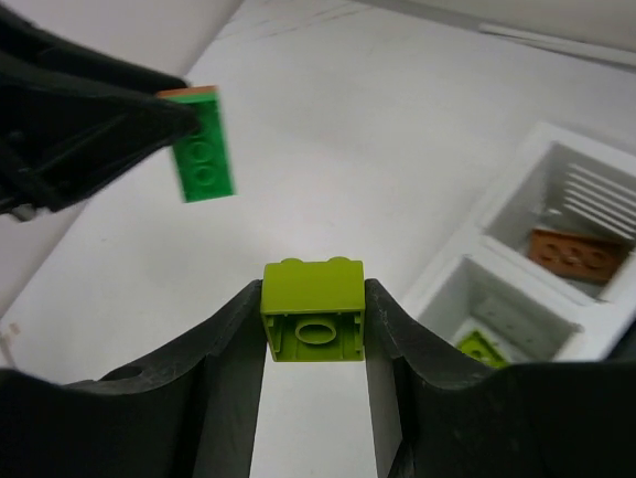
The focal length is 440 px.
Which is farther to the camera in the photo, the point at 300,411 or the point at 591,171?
the point at 300,411

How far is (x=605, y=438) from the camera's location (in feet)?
0.10

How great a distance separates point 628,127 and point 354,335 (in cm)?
37.5

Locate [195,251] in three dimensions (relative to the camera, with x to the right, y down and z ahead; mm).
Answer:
(-154, 15, 554)

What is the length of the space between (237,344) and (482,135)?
0.41 m

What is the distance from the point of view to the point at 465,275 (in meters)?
0.29

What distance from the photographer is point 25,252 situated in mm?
677

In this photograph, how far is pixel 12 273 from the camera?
678 millimetres

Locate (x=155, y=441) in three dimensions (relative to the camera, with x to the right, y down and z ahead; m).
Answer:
(-0.020, 0.025, 0.055)

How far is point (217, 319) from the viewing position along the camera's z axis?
0.353 ft

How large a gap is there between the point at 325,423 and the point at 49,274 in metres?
0.52

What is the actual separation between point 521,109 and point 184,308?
1.425 feet

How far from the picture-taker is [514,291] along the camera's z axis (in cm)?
26.3

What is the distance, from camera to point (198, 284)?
0.53 metres

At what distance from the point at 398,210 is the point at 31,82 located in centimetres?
33.5

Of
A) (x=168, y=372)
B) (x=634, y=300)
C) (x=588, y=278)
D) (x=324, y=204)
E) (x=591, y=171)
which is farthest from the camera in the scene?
(x=324, y=204)

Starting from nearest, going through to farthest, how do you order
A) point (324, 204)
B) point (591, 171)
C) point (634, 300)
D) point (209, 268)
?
point (634, 300)
point (591, 171)
point (324, 204)
point (209, 268)

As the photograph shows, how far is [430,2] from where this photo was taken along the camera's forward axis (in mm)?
528

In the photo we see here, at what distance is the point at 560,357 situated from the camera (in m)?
0.23

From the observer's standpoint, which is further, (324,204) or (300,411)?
(324,204)

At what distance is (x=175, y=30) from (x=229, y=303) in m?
0.66

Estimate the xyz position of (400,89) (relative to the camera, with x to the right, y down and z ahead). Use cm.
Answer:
(9.6, -17.3, 50.0)

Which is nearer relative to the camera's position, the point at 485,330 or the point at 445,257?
the point at 445,257
